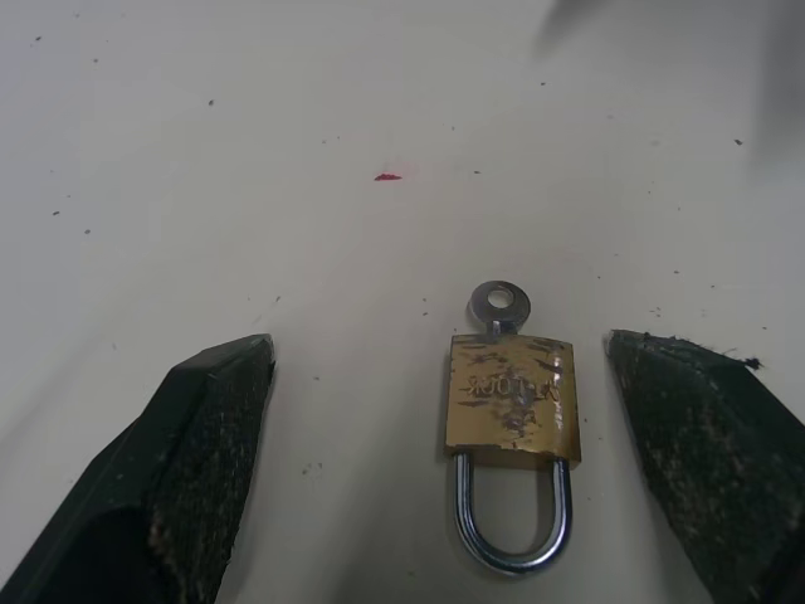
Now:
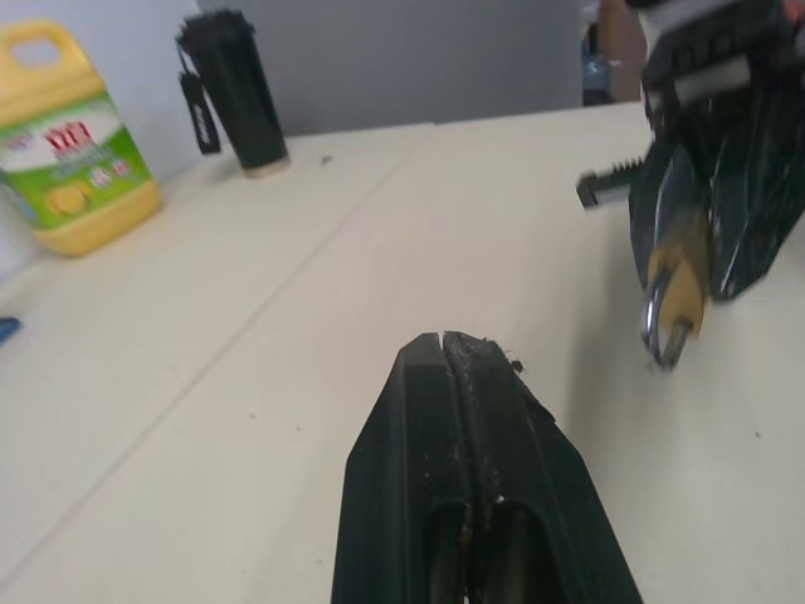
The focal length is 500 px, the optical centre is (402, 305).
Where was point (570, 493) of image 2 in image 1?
on the gripper
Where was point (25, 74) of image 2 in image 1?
out of view
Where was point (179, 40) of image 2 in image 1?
out of view
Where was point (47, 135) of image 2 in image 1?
out of view
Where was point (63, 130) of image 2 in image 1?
out of view
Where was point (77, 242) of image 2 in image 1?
out of view
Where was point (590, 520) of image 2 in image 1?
on the gripper
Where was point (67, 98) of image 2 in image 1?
out of view
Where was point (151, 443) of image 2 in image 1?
out of view
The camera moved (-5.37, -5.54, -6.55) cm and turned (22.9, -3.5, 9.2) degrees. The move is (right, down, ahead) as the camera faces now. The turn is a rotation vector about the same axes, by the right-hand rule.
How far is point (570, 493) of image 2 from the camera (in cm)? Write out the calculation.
Same point in image 1: it moves with the camera, so can't triangulate
Estimated depth ≈ 6.0 cm
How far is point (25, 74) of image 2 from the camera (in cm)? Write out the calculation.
Same point in image 1: out of view, so can't triangulate
Estimated depth ≈ 51.1 cm
